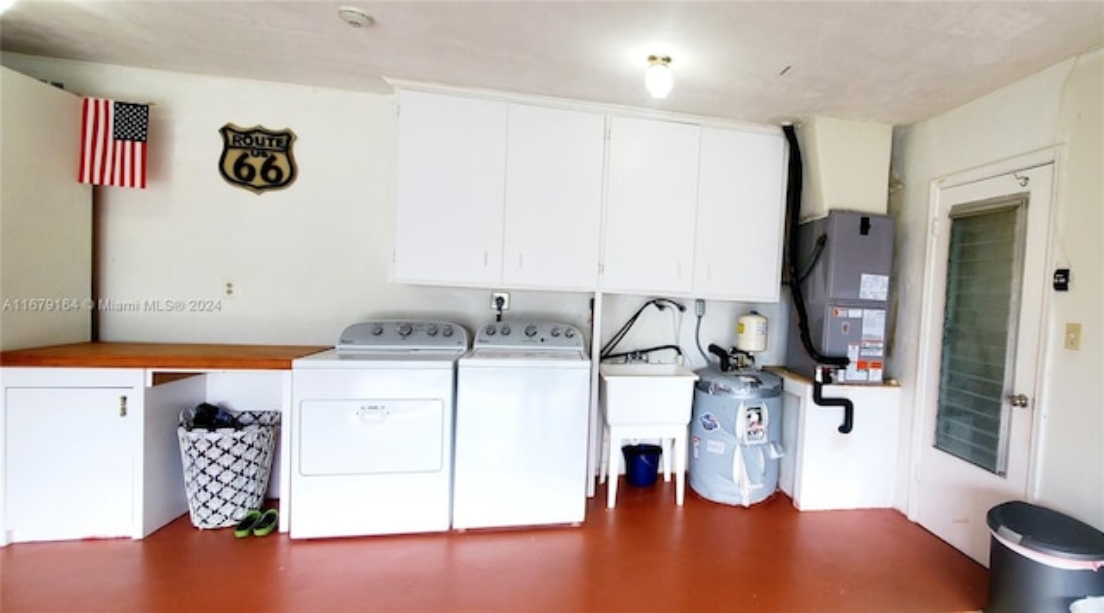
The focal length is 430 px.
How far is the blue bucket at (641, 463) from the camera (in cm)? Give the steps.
Edges: (641, 443), (641, 487)
Actual span ≈ 30.7 cm
Span in pixels = 487 − 443 = 44 px
Distance = focal length × actual span ÷ span in pixels = 430 × 30.7 ÷ 44 = 300.0 cm
